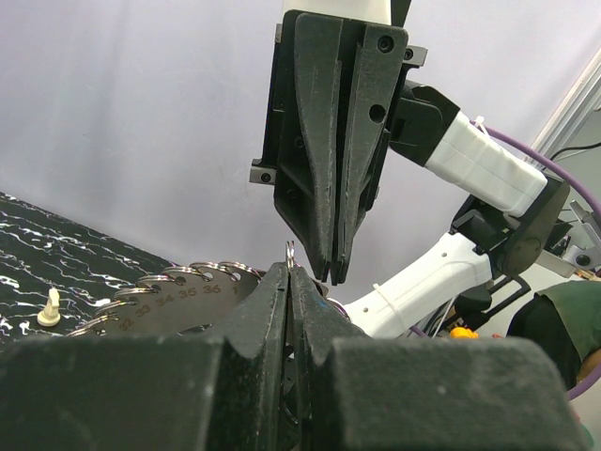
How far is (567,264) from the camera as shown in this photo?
2.444ft

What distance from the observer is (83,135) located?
2.097 ft

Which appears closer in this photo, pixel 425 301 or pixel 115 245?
pixel 425 301

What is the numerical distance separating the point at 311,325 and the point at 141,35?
64.2 centimetres

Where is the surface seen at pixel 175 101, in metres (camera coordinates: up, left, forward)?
(0.212, 0.199, 0.614)

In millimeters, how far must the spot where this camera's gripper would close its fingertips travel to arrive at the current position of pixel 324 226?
25

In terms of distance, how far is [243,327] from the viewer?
0.273 ft

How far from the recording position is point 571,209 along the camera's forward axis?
598 mm

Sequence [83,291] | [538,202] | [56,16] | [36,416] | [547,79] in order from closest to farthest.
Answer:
[36,416] < [538,202] < [83,291] < [56,16] < [547,79]

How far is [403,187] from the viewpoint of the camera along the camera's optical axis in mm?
683

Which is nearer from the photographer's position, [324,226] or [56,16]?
[324,226]

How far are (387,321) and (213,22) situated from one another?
510 millimetres

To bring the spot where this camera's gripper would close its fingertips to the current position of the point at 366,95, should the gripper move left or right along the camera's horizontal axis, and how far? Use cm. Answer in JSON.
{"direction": "right", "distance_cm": 3.6}

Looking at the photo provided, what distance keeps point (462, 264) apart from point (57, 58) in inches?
27.05

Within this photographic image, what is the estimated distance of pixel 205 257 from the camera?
72.5cm

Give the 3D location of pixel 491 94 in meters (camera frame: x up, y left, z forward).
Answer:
(0.233, -0.344, 0.633)

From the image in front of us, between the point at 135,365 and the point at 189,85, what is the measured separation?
643 mm

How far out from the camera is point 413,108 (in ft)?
0.919

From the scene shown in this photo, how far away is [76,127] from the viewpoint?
0.634m

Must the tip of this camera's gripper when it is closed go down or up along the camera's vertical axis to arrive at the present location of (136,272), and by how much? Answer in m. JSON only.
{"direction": "down", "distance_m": 0.056}

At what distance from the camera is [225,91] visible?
23.87 inches

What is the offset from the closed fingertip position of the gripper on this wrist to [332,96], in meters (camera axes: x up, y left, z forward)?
(0.079, -0.020, 0.019)

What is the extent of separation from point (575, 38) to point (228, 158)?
2.006 ft

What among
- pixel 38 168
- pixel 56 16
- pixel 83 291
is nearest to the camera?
pixel 83 291

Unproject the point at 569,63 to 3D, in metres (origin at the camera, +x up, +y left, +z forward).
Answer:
(0.279, -0.466, 0.614)

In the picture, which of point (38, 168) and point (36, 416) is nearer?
point (36, 416)

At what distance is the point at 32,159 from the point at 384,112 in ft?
2.335
